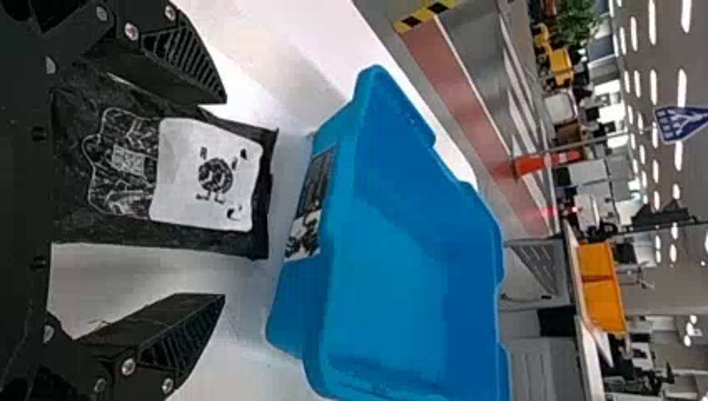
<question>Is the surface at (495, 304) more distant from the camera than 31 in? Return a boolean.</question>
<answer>false</answer>
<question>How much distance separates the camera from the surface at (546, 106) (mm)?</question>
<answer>around 7037 mm</answer>
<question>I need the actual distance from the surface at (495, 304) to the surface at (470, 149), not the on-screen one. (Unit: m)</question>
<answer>around 3.160 m</answer>
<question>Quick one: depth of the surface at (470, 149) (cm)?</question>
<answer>around 340.5 cm</answer>
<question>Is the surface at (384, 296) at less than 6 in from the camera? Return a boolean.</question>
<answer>false</answer>
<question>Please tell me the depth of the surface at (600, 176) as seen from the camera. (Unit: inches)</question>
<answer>around 259.6 in</answer>
